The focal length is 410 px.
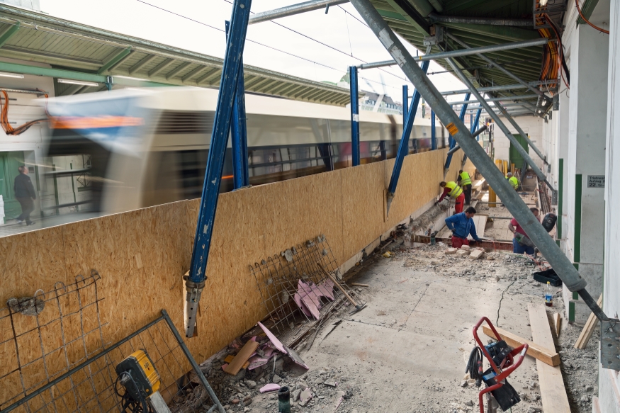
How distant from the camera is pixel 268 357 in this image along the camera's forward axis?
4742mm

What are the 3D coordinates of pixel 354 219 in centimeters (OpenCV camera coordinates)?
(94, 27, 862)

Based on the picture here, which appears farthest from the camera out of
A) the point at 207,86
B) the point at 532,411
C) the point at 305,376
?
the point at 207,86

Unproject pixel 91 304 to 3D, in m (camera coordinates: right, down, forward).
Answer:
(-1.86, 0.83, 3.47)

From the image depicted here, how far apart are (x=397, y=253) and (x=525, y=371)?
4.96m

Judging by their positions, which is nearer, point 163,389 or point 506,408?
point 506,408

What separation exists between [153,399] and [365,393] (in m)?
2.06

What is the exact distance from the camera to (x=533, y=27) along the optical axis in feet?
20.2

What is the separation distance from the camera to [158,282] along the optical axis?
4.10 m

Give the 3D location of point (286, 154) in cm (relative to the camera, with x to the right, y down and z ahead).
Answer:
(-42, -94, 732)

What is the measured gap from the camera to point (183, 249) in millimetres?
4395

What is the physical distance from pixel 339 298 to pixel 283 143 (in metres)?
2.82

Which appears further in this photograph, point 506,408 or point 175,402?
point 175,402

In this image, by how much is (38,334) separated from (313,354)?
2929 millimetres

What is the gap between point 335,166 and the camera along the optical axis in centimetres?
938

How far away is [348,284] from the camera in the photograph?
7.41m

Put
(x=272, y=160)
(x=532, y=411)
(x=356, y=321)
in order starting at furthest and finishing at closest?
(x=272, y=160) > (x=356, y=321) > (x=532, y=411)

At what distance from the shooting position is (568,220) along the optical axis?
5746 mm

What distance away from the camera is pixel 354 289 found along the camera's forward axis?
712 cm

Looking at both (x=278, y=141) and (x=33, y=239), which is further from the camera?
(x=278, y=141)

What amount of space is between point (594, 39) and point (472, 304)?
12.5 ft

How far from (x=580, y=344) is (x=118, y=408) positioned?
197 inches

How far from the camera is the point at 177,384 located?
422cm
